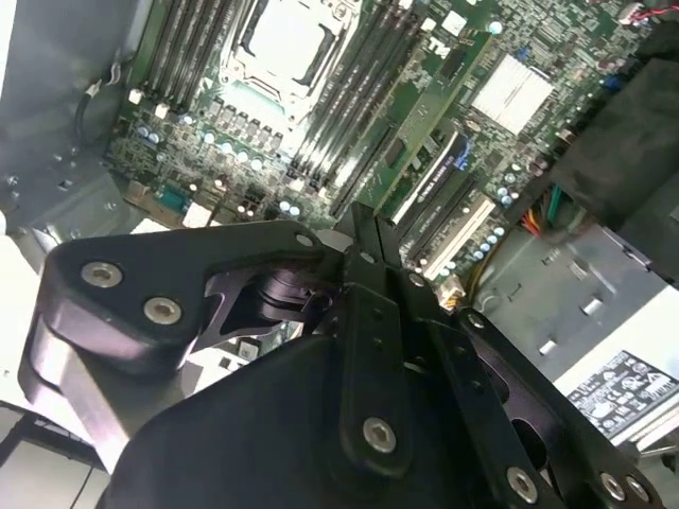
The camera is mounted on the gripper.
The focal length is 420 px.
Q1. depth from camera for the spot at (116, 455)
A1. about 6.5 cm

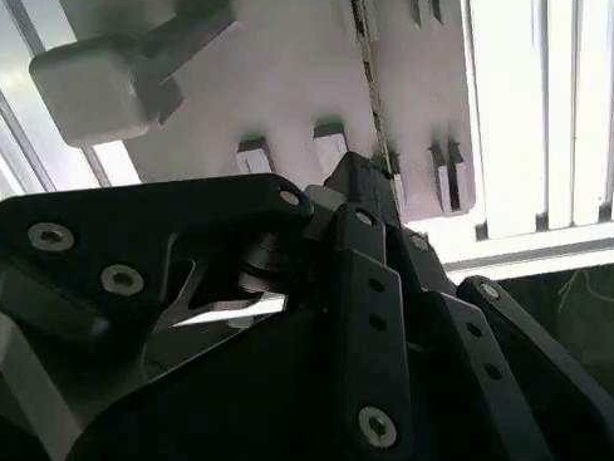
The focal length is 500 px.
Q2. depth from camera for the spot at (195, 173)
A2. about 31.6 cm

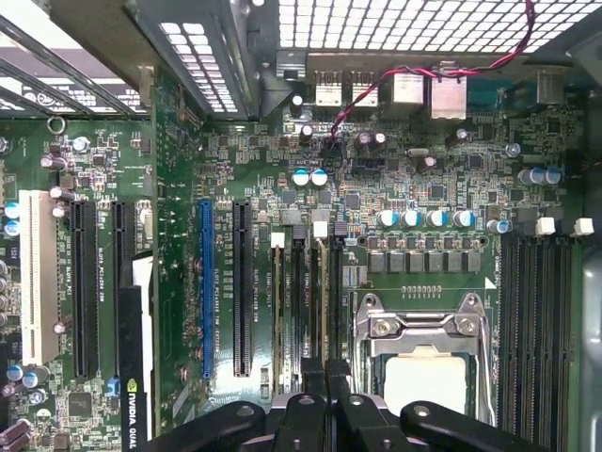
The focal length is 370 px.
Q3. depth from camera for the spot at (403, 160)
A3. about 19.9 cm

